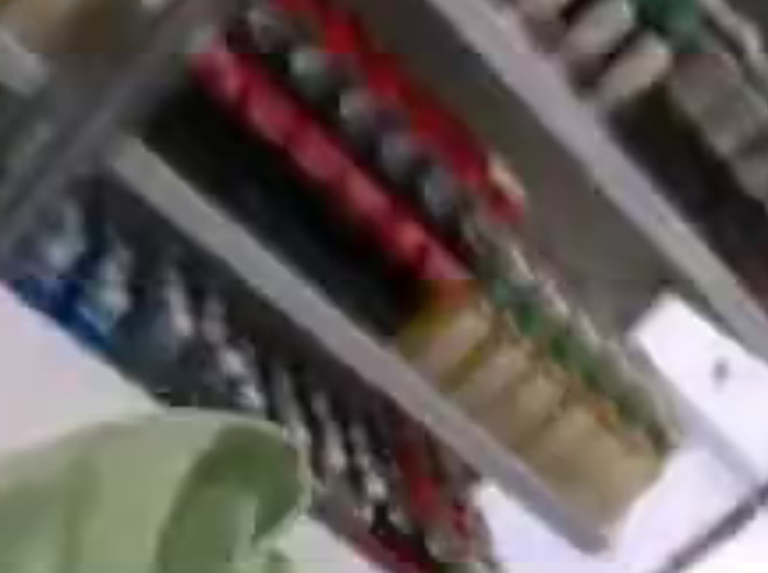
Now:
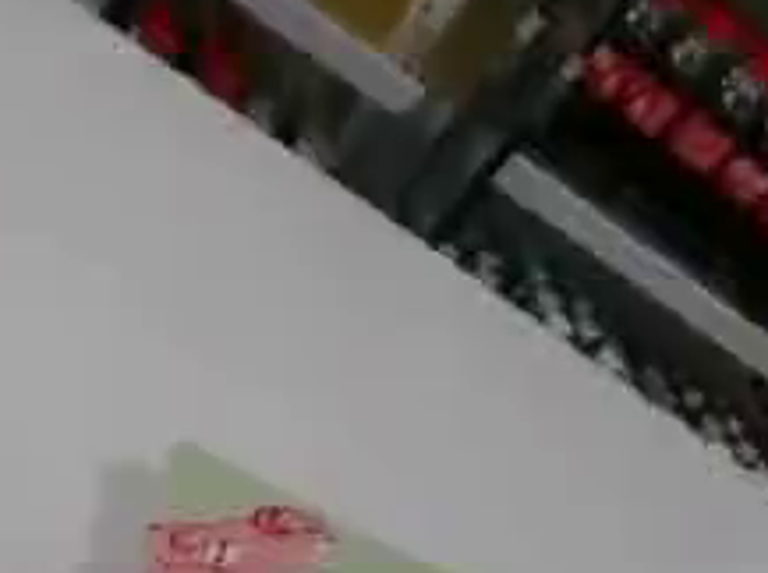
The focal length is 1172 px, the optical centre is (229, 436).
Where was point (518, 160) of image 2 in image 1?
[139, 146]
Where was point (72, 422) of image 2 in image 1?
out of view
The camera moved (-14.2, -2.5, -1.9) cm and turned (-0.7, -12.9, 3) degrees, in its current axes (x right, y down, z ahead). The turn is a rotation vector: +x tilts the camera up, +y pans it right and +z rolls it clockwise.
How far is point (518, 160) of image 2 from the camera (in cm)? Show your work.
Match in image 1: (139, 146)
Lens distortion: small
Corrected for the turn = (139, 146) rotated by (0.7, 12.9, -3) degrees = (389, 127)
Shift in x = 389 − 518 = -129 px
Pixels from centre = 389 − 229 = 160 px
Depth = (focal length × move right − pixels from centre × move ahead) ÷ shift = (1172 × (-14.2) − 160 × (-1.9)) ÷ (-129) = (-16642.4 − (-304)) ÷ (-129) = -16338.4 ÷ (-129) = 126.7 cm
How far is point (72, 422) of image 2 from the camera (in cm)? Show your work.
Match in image 1: out of view, so can't triangulate
Depth ≈ 29.1 cm
